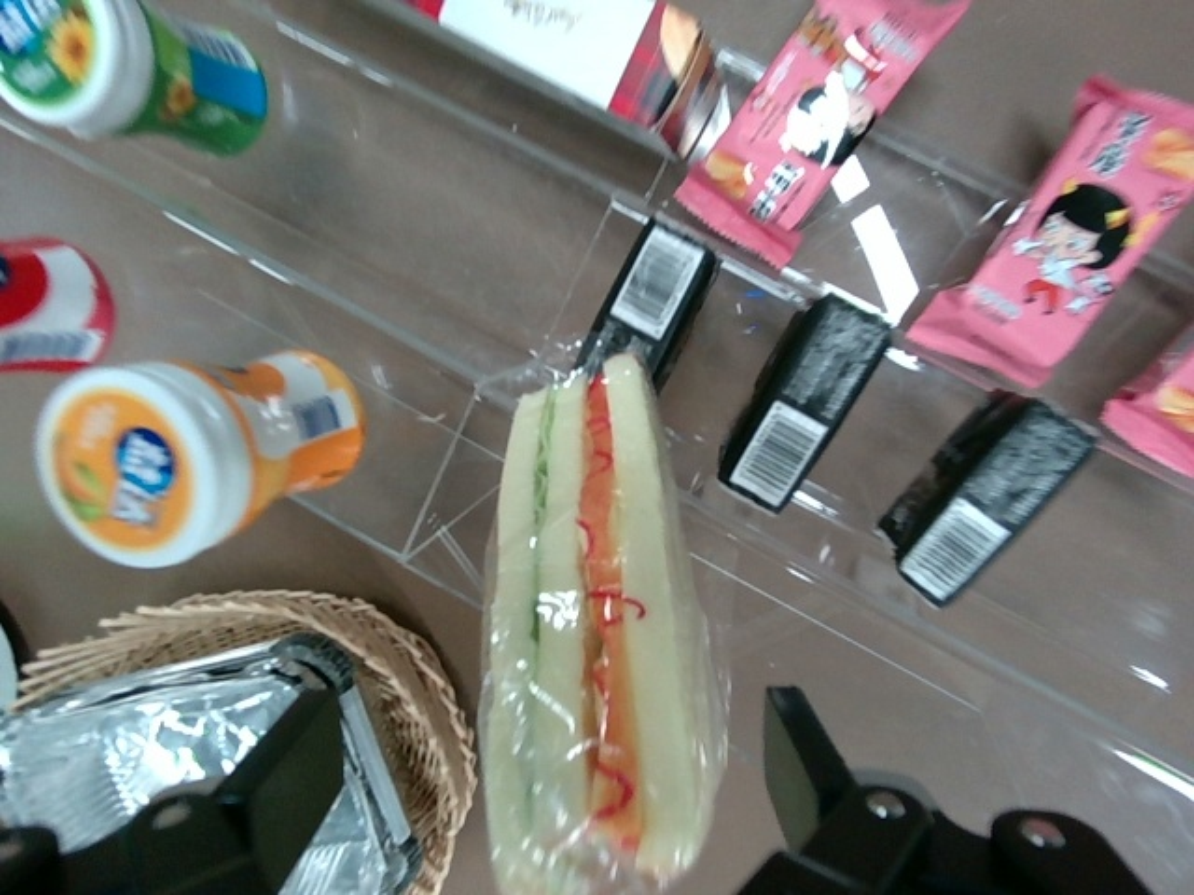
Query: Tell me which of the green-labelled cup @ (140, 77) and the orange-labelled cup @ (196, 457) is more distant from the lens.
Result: the green-labelled cup
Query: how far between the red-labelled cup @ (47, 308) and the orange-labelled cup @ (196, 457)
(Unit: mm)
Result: 120 mm
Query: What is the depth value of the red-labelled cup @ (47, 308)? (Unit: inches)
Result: 9.8 in
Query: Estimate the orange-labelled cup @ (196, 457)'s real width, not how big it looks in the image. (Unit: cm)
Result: 5.0 cm
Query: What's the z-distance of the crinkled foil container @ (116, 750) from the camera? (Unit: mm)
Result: 440 mm
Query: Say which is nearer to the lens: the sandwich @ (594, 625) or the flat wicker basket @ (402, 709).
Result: the sandwich
